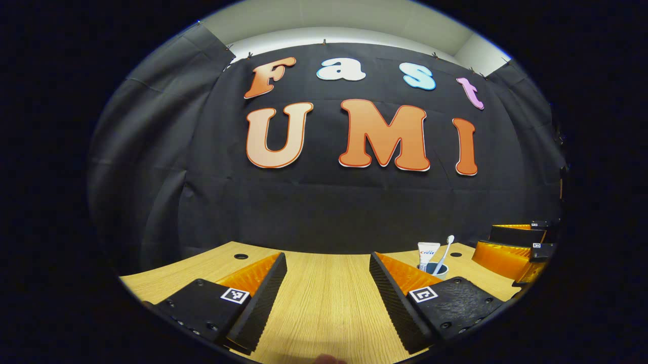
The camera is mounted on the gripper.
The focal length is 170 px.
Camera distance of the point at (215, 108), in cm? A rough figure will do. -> 64 centimetres
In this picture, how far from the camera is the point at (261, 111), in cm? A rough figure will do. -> 59 centimetres
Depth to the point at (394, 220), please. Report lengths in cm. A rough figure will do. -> 55 centimetres
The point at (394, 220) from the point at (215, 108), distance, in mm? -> 1060 millimetres
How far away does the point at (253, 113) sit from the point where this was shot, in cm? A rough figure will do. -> 60 centimetres
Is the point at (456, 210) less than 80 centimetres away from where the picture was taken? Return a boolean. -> True
